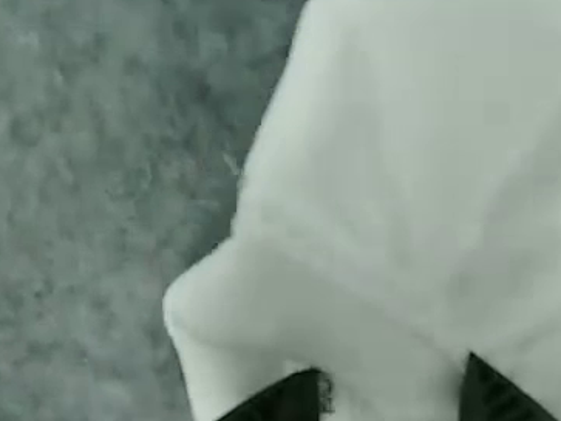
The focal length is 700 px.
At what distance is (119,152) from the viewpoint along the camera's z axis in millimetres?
121

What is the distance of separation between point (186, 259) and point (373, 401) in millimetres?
41

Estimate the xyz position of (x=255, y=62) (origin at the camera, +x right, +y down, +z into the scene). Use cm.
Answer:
(-0.4, -2.4, 11.6)

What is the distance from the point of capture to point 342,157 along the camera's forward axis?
11.3cm

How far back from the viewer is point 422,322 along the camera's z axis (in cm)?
11.6

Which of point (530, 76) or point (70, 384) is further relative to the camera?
point (70, 384)

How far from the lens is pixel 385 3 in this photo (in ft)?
0.362

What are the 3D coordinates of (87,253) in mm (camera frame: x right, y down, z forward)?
(-33, 8, 124)

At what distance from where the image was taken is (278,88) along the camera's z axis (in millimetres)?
116

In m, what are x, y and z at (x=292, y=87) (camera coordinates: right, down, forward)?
(0.002, -0.020, 0.116)

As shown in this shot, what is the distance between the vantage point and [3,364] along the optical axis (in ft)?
0.425

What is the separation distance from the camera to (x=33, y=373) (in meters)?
0.129

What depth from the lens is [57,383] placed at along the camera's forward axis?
0.129m

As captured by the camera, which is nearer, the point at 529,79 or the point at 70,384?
the point at 529,79

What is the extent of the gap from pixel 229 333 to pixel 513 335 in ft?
0.160

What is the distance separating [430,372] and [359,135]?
0.139 ft

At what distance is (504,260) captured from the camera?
0.113 m

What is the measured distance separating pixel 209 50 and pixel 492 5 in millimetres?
45

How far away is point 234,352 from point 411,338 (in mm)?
31

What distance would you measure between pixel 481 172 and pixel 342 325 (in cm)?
3.5
